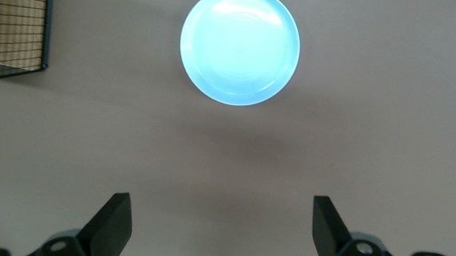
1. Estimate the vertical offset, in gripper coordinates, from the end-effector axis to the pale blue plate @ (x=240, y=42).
Up 9.6cm.
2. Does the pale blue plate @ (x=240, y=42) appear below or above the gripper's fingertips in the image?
Above.
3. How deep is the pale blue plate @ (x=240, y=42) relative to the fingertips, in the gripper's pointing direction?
About 34.6cm.
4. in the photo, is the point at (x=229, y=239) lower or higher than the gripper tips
Lower.
